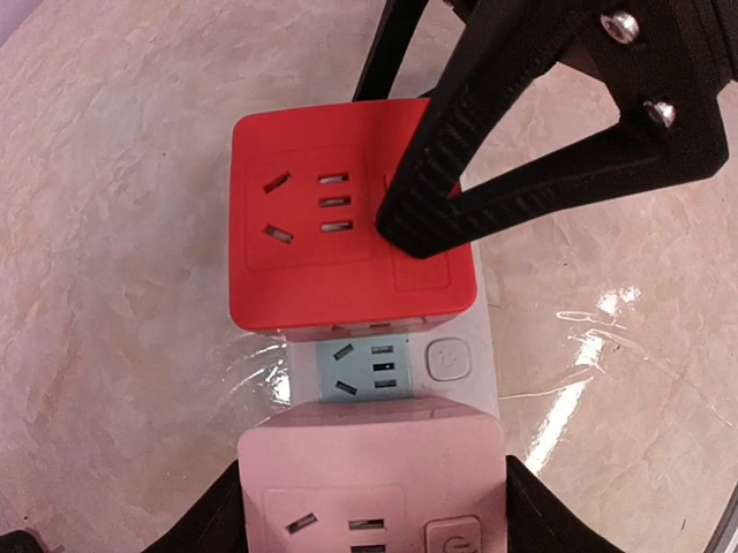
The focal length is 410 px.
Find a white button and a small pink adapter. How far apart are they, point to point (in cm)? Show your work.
White button: pixel (446, 356), depth ≈ 16.6 cm
Small pink adapter: pixel (373, 477), depth ≈ 7.9 cm
Offset across the image ≈ 3.3 cm
Depth offset = 16.6 - 7.9 = 8.7 cm
Total distance = √(offset across the image² + depth offset²) = √(3.3² + 8.7²) = 9.3 cm
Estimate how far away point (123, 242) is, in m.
0.190
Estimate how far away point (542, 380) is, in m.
0.172
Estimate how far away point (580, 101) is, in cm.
20.6
